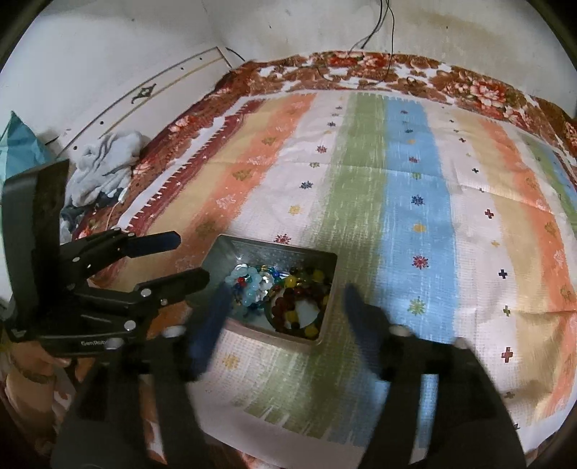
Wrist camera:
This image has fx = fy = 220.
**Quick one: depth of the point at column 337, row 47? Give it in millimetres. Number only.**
787

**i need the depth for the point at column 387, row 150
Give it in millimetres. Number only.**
396

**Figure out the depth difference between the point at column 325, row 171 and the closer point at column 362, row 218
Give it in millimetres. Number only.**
79

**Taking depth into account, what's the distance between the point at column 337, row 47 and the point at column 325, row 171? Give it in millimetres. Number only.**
920

